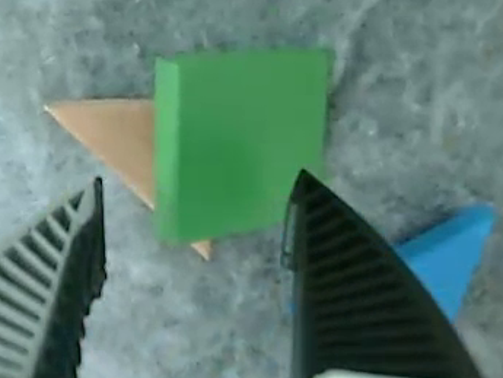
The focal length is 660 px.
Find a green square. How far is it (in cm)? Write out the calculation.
Pixel: (242, 142)
Edge pixels: (242, 50), (242, 232)
Span in pixels = 232 - 50 = 182 px
Real span: about 3.5 cm
Distance = focal length * real span / span in pixels = 660 * 3.5 / 182 = 12.7 cm
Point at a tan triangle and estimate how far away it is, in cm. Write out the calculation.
Pixel: (110, 136)
Edge pixels: (98, 158), (150, 101)
Span in pixels = sqrt((150 - 98)^2 + (158 - 101)^2) = 77 px
Real span: about 1.5 cm
Distance = focal length * real span / span in pixels = 660 * 1.5 / 77 = 12.9 cm
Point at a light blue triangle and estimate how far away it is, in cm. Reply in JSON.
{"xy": [445, 256], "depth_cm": 13.4}
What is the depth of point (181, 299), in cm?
14.5
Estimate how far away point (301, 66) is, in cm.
12.4
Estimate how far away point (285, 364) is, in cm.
15.0
